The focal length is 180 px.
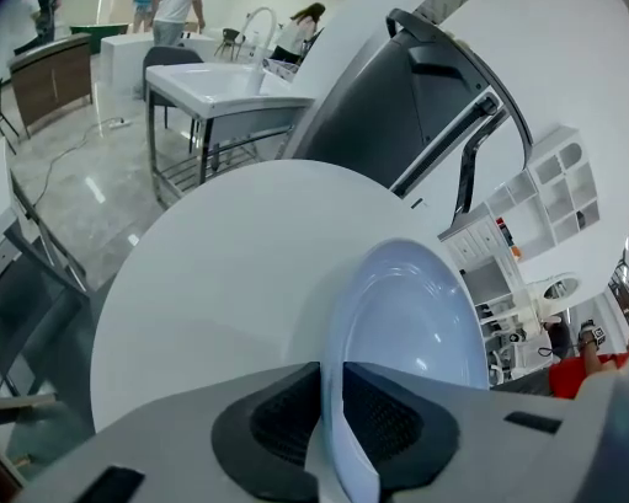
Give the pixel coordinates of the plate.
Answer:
(412,328)

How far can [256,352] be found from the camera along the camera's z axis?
0.096m

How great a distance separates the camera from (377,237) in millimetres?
209

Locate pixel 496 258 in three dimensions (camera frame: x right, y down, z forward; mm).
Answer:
(1584, 22, 1197)

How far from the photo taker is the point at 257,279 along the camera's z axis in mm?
121

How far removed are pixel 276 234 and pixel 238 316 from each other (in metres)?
0.069

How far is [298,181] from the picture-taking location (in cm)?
18.7

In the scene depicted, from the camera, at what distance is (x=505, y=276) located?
3.998 ft

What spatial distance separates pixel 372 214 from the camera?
8.92 inches

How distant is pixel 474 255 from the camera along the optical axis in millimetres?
1292

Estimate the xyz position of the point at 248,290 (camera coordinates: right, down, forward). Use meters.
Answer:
(-0.042, 0.024, 0.114)

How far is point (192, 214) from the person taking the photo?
0.117m

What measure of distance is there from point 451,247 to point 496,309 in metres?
1.617

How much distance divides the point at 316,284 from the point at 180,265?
9.4 cm

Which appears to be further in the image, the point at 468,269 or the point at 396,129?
the point at 468,269

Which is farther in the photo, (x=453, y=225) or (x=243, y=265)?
(x=453, y=225)

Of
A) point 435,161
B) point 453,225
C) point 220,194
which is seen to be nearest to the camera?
point 220,194

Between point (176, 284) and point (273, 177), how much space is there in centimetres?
12.5
